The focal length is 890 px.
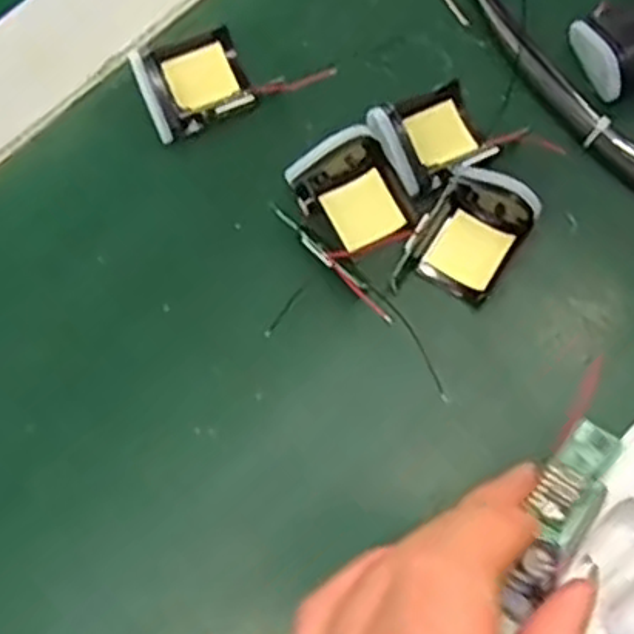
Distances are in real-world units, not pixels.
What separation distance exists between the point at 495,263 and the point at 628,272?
49 mm

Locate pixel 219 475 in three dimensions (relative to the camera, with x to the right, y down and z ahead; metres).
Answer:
(-0.034, 0.055, 0.309)

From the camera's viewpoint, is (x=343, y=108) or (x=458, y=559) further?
(x=343, y=108)

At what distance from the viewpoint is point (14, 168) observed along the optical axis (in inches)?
13.55

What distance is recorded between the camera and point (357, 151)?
332mm

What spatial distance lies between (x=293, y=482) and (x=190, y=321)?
0.228 ft

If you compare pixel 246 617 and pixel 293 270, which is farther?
pixel 293 270

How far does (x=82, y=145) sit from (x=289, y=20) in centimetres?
9.8

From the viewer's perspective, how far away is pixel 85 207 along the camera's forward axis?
0.337 m

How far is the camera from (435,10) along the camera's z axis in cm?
36.5

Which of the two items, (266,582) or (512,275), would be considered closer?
(266,582)

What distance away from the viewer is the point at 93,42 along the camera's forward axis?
36.1 cm

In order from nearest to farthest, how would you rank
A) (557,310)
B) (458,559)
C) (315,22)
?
(458,559) → (557,310) → (315,22)

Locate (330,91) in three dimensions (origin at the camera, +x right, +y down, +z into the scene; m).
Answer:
(0.006, -0.089, 0.353)

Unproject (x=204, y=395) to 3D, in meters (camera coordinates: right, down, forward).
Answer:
(-0.040, 0.028, 0.318)

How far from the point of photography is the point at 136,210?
13.31 inches

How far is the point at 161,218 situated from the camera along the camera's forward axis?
338mm

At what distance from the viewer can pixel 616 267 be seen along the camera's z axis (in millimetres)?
327

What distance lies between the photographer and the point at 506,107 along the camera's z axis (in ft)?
1.156

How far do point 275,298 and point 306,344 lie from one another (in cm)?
2.1

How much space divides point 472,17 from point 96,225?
0.172 metres

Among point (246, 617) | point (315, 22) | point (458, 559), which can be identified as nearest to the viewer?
point (458, 559)

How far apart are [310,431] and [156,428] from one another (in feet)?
0.178
